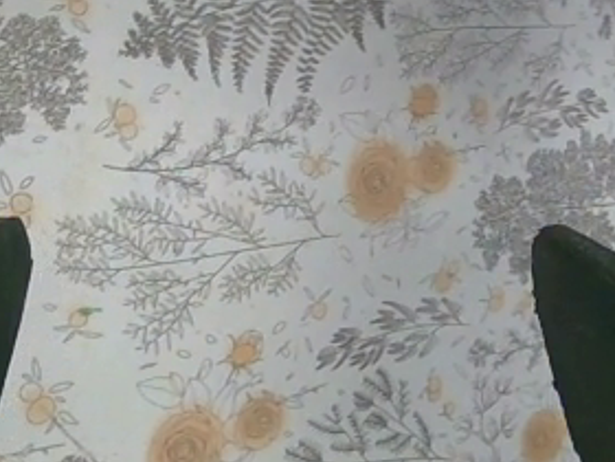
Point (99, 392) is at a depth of 39.9cm.
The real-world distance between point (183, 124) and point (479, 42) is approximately 20.4cm.
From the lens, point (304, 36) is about 44.0cm away.
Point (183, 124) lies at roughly 40.7cm from the camera.
